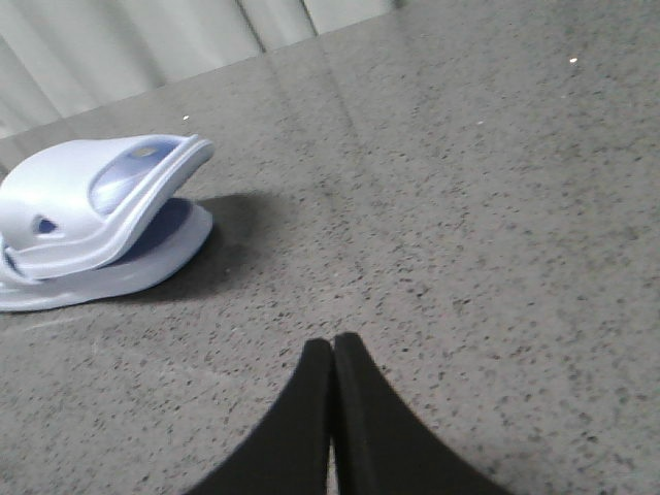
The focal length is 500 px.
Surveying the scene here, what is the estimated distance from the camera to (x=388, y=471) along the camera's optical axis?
6.5 cm

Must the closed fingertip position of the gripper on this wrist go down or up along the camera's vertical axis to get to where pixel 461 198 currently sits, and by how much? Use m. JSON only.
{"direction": "up", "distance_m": 0.053}

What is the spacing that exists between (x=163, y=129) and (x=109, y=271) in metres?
0.29

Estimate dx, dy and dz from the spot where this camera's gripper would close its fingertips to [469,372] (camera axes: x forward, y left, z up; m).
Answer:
(0.084, -0.053, -0.022)

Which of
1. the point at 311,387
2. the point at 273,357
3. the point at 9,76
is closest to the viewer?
the point at 311,387

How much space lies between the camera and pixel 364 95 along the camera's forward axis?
427mm

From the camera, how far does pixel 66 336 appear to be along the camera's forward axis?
0.34m

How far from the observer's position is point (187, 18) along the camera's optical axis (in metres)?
0.64

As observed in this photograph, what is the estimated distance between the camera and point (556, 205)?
0.25 meters

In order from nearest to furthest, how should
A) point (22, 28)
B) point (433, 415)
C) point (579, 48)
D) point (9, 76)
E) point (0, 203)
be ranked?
point (433, 415), point (0, 203), point (579, 48), point (22, 28), point (9, 76)

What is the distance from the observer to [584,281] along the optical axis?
0.21 meters

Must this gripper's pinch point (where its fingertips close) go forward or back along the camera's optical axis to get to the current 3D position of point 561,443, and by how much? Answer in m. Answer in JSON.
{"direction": "forward", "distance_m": 0.053}

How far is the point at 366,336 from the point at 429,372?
0.123ft

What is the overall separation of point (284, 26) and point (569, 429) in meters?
0.56

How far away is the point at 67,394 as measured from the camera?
293 mm

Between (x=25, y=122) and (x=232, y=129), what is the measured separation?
54.3 cm

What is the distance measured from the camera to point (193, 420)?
0.790 feet

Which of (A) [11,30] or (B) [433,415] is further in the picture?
(A) [11,30]

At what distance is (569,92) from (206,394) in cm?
27.3

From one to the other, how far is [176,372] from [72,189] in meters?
0.12

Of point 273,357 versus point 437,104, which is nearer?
point 273,357

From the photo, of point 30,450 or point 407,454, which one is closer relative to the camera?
point 407,454

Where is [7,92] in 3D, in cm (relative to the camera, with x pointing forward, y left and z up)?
(80.1, 51.3, 22.8)

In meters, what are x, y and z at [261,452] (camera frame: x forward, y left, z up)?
(0.071, 0.010, -0.030)

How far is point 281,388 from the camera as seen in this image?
23.4 centimetres

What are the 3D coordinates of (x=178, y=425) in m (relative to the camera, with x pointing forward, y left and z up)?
(0.242, 0.074, -0.090)

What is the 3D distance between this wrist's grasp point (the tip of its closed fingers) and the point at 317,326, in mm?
137
